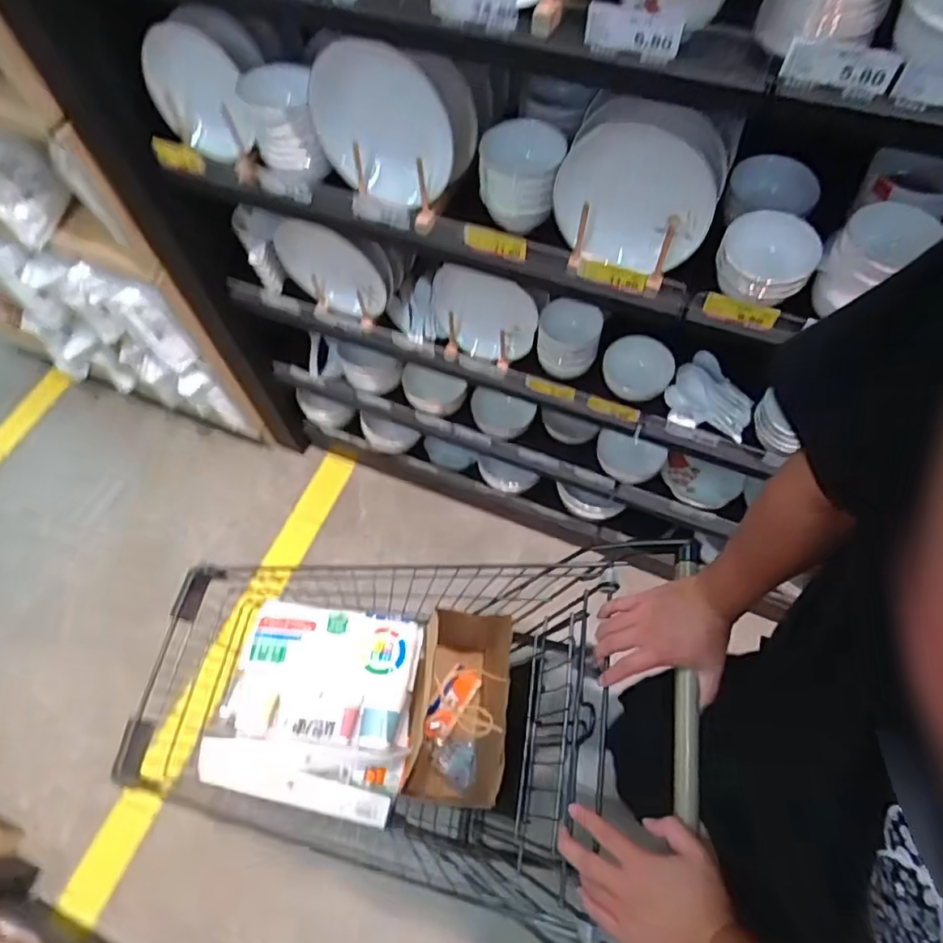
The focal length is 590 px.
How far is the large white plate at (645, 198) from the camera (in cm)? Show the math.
Edge pixels: (552, 198), (717, 198)
Actual size: about 22.0 cm
Apparent size = 717 - 552 = 165 px
Distance = focal length * actual size / apparent size = 590 * 22.0 / 165 = 78.7 cm
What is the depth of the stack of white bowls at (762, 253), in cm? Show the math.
Edge pixels: (715, 258), (821, 258)
Actual size: about 14.3 cm
Apparent size = 821 - 715 = 106 px
Distance = focal length * actual size / apparent size = 590 * 14.3 / 106 = 79.6 cm
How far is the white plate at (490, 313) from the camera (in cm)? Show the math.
Edge pixels: (432, 311), (538, 311)
Actual size: about 19.6 cm
Apparent size = 538 - 432 = 106 px
Distance = focal length * actual size / apparent size = 590 * 19.6 / 106 = 109.1 cm
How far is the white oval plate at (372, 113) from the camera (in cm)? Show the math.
Edge pixels: (383, 42), (383, 202)
Actual size: about 22.0 cm
Apparent size = 202 - 42 = 160 px
Distance = focal length * actual size / apparent size = 590 * 22.0 / 160 = 81.1 cm
